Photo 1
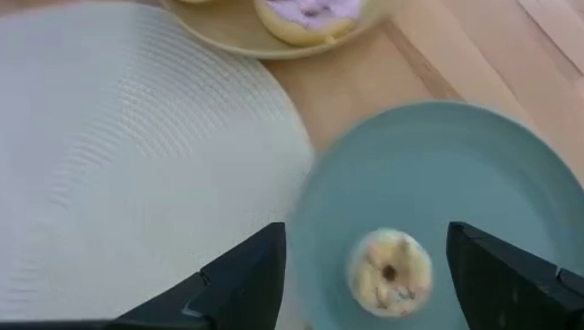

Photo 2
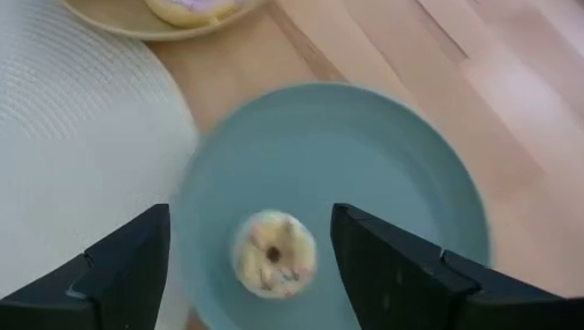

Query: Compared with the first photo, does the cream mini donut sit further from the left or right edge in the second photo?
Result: Right
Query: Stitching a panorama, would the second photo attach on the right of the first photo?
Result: Yes
